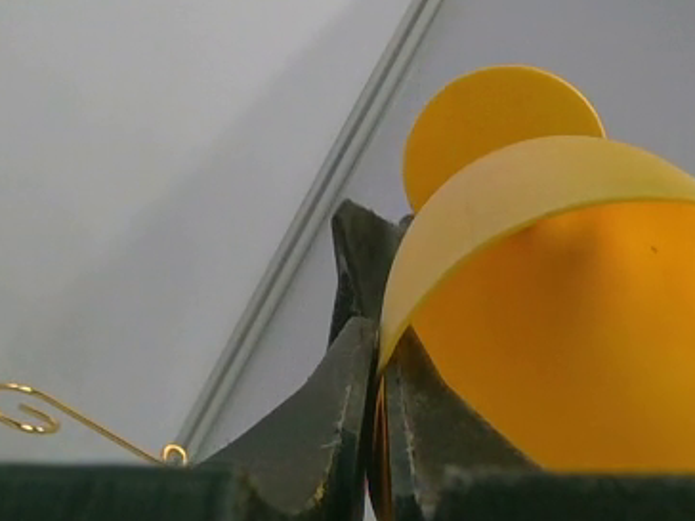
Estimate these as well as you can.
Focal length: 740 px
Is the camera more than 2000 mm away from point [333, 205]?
No
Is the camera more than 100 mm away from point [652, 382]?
Yes
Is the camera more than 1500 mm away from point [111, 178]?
No
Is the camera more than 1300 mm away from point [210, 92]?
No
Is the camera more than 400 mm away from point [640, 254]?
No
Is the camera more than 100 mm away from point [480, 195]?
Yes
